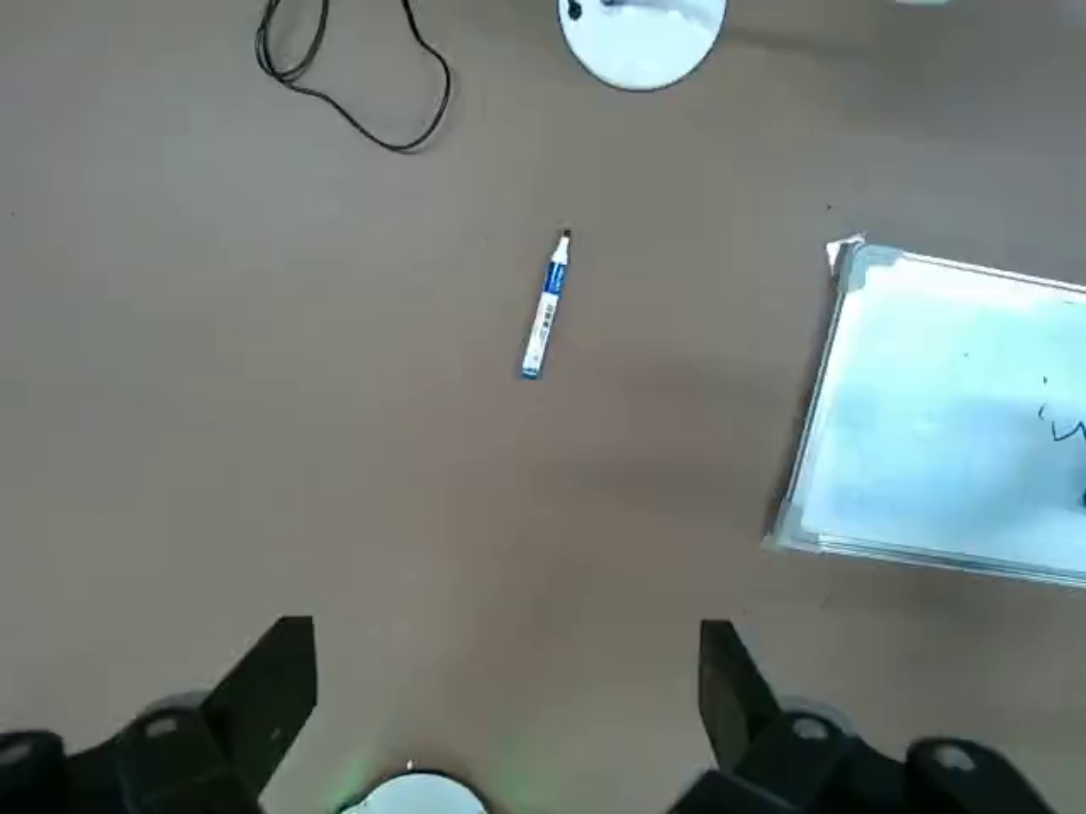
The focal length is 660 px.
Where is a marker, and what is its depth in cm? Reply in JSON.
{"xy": [543, 306], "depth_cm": 59.0}
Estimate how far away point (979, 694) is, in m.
0.706
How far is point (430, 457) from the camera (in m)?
0.626
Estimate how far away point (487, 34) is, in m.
0.552
